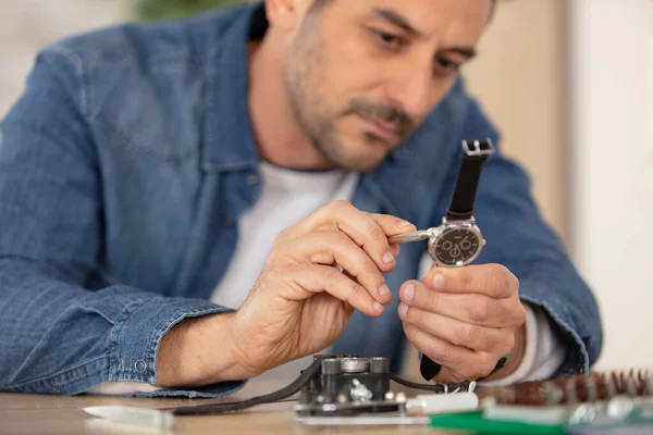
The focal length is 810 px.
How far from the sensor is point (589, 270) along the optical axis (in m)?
3.39

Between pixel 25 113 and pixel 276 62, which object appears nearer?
pixel 25 113

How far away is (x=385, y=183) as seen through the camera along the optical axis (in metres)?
1.79

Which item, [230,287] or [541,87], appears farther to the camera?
[541,87]

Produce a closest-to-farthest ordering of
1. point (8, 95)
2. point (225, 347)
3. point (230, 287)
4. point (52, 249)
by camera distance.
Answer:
1. point (225, 347)
2. point (52, 249)
3. point (230, 287)
4. point (8, 95)

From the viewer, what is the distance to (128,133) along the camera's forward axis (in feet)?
5.33

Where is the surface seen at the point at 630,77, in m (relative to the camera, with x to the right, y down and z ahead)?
(1.27, -0.58, 3.37)

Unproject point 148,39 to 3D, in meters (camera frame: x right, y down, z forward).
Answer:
(-0.39, -0.39, 1.76)

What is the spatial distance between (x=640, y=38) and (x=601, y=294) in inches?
42.3

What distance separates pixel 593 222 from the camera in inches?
134

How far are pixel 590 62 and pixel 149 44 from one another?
88.8 inches

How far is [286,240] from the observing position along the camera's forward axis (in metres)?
1.05

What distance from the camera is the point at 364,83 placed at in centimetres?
154

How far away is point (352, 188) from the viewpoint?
70.4 inches

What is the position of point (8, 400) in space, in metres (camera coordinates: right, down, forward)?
(-0.44, 0.25, 1.11)

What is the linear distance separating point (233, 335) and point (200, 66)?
0.89 meters

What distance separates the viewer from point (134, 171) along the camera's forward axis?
1615 millimetres

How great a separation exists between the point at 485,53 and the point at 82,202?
2426 mm

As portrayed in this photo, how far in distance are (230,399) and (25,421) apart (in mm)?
288

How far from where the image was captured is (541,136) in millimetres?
3539

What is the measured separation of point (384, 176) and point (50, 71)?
73 centimetres

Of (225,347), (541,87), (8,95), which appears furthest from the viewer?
(541,87)
